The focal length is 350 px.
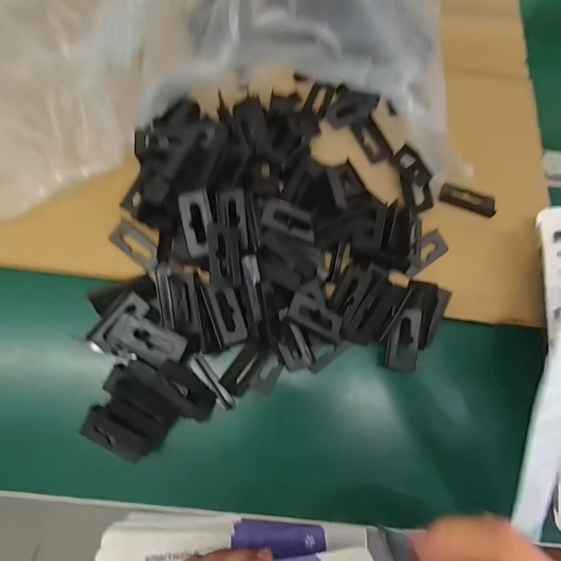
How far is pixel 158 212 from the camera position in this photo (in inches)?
10.76

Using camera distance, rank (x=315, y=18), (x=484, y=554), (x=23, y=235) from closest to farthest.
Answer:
(x=484, y=554)
(x=315, y=18)
(x=23, y=235)

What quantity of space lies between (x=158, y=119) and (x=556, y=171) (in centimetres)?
38.9

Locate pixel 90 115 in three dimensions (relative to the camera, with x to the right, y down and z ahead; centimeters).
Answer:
(-16.3, -14.1, 30.0)

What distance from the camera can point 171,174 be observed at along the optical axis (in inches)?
10.46

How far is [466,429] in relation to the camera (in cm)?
27.3

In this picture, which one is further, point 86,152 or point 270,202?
point 86,152

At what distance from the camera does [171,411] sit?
0.854ft

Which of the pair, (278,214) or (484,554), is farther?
(278,214)

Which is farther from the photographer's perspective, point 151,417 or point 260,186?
point 260,186

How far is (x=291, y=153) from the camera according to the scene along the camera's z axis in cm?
29.9

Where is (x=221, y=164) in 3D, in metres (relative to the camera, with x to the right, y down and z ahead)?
(-0.047, -0.091, 0.276)

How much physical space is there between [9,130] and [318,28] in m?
0.27

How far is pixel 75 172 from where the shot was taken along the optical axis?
0.948 ft

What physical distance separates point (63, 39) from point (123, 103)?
102mm

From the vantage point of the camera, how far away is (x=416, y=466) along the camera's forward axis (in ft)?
0.96

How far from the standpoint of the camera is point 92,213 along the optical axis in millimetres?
310

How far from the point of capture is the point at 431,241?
0.30 meters

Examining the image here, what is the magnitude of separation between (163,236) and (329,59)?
17.9 centimetres

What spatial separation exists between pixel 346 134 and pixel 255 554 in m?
0.36

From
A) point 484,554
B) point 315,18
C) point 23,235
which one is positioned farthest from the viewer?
point 23,235

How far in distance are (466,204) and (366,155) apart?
0.10m

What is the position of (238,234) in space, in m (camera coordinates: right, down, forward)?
(-0.032, -0.035, 0.264)
